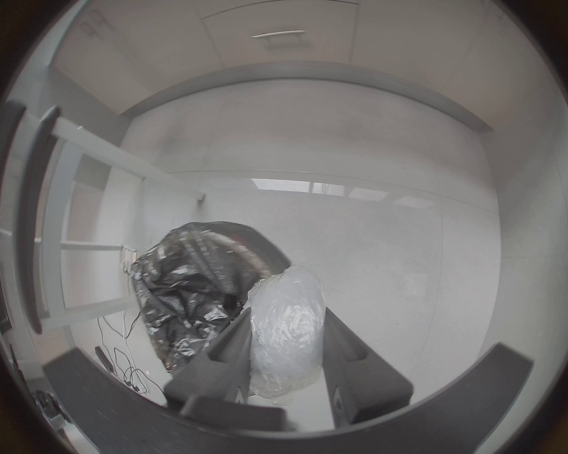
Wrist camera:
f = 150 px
[request] quick q: point column 168, row 179 farther from cam than point column 174, row 147? Return a boolean.
[reply] false
[request] Is point column 211, row 130 less than 0.19 m out from the lens? Return a boolean.
[reply] false
[request] point column 203, row 203 further from lens than point column 208, row 102
Return a boolean.
[reply] false
[request] Between point column 310, row 133 and point column 366, row 229, what's the distance (meters)?
[reply] My estimate is 0.34 m.
[request] Point column 310, row 133 is how far from the camera (meters)?
[reply] Roughly 0.43 m from the viewpoint.
[request] Depth of point column 366, row 229 from the viewer (meters)?
[reply] I'd say 0.38 m.
